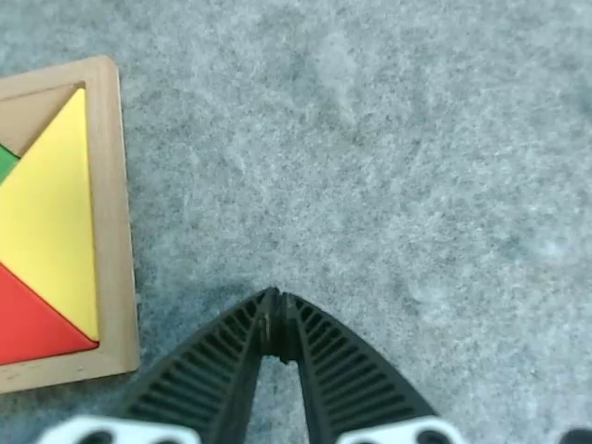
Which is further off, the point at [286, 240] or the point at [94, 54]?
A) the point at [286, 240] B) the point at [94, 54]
B)
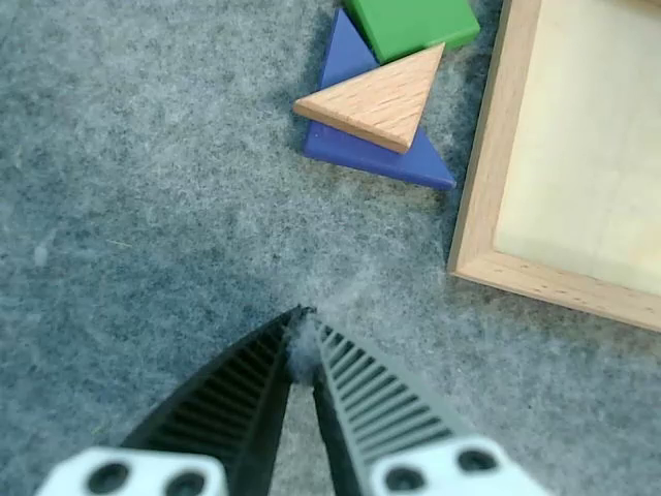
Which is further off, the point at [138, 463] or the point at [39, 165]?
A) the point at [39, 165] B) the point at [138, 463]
A)
